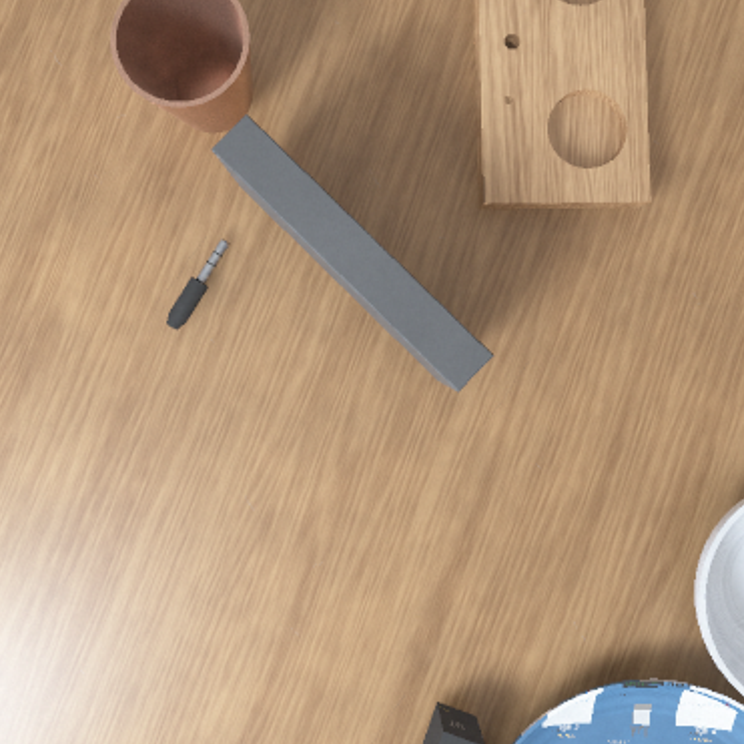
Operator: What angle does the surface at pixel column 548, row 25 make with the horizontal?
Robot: 0 degrees
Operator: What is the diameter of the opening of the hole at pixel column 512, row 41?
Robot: 1 centimetre
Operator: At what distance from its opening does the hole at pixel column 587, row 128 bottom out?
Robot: 1 centimetre
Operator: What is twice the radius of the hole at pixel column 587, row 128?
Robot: 5 centimetres
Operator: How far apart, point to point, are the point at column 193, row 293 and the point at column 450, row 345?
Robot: 17 centimetres
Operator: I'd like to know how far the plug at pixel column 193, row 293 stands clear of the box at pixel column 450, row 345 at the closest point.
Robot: 3 centimetres
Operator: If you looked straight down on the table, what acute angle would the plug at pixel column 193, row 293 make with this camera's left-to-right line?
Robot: 58 degrees
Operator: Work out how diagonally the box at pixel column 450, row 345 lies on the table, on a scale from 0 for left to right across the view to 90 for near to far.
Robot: 45 degrees
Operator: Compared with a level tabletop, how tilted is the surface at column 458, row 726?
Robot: 89 degrees
